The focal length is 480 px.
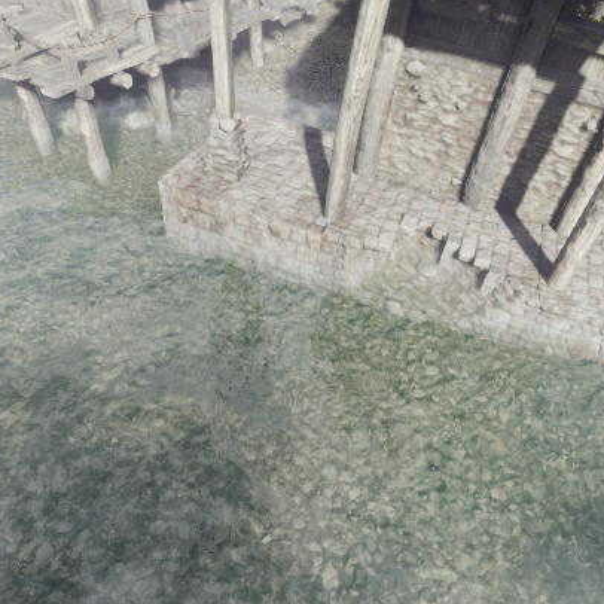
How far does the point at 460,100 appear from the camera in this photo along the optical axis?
9685mm

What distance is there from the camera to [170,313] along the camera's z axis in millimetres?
9970

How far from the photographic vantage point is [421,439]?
7931 mm

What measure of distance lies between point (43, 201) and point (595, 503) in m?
13.6

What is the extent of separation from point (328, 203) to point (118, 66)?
6530 millimetres

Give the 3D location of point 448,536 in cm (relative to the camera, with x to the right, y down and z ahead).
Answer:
(222, 354, 677)

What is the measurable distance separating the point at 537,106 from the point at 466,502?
24.8 ft

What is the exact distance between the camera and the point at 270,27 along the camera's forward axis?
18.6 metres

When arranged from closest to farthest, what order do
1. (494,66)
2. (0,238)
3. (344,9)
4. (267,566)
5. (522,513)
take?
(267,566) → (522,513) → (494,66) → (0,238) → (344,9)

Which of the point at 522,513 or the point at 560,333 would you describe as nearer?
the point at 522,513

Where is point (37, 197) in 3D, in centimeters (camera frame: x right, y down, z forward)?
(-643, -253, 1264)

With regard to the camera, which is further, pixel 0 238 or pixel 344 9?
pixel 344 9

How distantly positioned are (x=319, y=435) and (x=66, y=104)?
41.8ft

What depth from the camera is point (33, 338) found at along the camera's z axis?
9.46 meters

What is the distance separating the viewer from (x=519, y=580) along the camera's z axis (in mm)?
6316

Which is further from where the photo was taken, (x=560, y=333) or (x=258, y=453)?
(x=560, y=333)

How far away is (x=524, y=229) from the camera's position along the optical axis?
33.8 ft

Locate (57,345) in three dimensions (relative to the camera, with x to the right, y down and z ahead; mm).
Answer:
(-4507, 864, 9325)

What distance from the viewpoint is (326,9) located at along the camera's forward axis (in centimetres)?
1881

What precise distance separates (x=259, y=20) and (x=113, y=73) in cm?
609

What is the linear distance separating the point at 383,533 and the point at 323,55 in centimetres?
1598

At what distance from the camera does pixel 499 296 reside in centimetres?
911

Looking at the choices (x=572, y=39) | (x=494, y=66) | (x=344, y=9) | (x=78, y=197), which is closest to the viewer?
(x=572, y=39)
